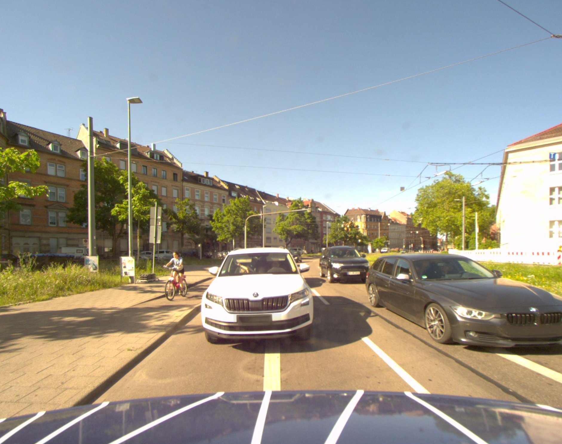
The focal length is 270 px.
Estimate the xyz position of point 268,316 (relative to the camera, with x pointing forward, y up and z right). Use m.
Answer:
(3.86, -1.40, -0.19)

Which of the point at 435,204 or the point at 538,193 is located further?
the point at 435,204

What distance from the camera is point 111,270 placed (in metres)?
16.6

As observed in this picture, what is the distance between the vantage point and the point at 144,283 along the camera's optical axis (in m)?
12.6

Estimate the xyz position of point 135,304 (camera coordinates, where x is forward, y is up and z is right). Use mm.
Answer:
(8249, -2624, -4661)

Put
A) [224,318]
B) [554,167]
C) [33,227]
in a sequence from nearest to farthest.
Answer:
[224,318]
[554,167]
[33,227]

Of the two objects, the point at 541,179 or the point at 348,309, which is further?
the point at 541,179

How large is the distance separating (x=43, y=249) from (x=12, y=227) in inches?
166

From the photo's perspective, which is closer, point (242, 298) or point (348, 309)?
point (242, 298)

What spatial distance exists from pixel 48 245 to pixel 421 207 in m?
67.6

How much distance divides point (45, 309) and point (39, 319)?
125 centimetres

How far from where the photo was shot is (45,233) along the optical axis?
122 ft

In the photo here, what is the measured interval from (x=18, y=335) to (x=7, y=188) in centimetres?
861

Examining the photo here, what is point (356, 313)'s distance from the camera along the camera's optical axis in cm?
687

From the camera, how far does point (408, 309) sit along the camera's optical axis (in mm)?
5002

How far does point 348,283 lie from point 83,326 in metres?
10.3

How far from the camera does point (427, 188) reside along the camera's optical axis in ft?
207

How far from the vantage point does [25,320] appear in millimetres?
5834

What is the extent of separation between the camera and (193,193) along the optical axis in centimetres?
5873

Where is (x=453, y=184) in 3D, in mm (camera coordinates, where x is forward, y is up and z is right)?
(57047, 7155, 34354)

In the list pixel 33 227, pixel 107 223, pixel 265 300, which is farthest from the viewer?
pixel 33 227

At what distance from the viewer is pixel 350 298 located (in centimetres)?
891

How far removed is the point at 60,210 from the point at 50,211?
124 centimetres
